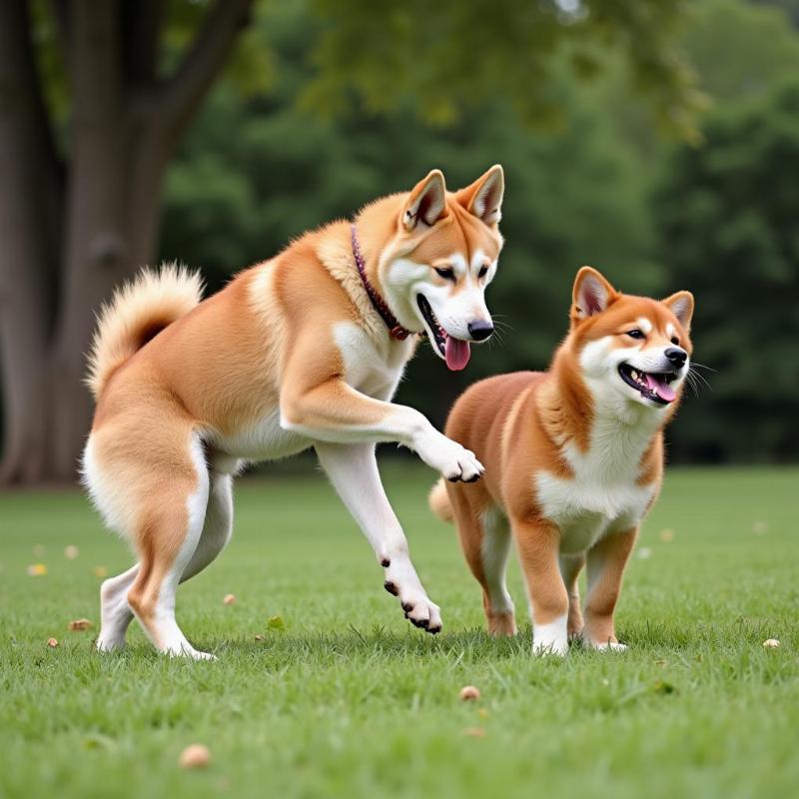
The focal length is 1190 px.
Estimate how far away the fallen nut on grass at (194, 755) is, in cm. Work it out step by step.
Endpoints: (179, 756), (210, 756)
Actual span ≈ 7.4 cm
Apparent span = 210 - 179 = 31 px
Distance from the camera = focal length * actual span / apparent span = 1190 * 7.4 / 31 = 284.1 cm
